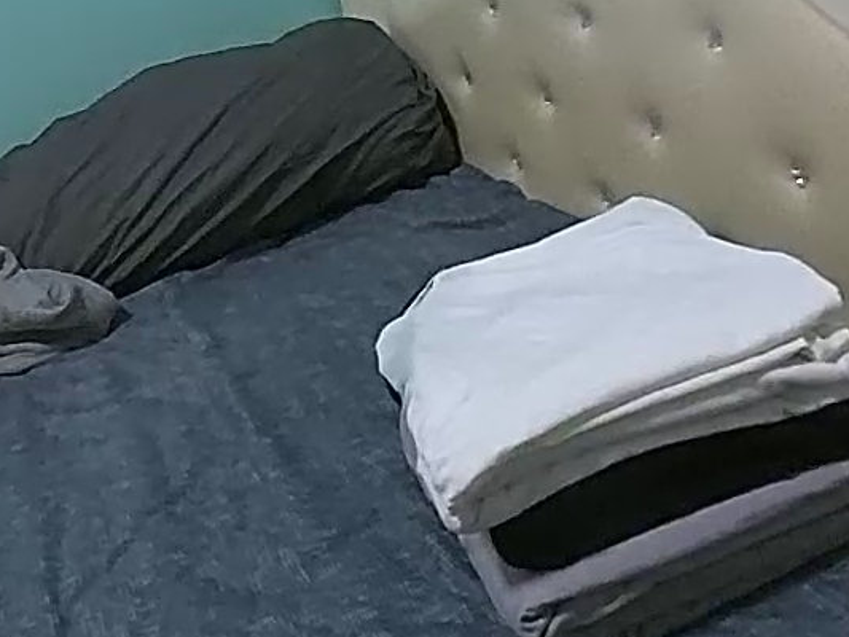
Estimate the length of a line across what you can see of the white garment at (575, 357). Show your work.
Physical size: about 24.7 cm
Edge pixels: (403, 419), (816, 272)
Size in pixels = sqrt((816 - 403)^2 + (419 - 272)^2) = 438 px
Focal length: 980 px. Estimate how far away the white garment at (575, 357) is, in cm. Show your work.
Distance = focal length * physical size / size in pixels = 980 * 24.7 / 438 = 55.3 cm
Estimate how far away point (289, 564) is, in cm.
70.5
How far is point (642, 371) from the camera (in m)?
0.492
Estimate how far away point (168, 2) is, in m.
1.339
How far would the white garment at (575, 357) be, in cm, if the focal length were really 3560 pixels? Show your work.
Distance = focal length * physical size / size in pixels = 3560 * 24.7 / 438 = 200.8 cm
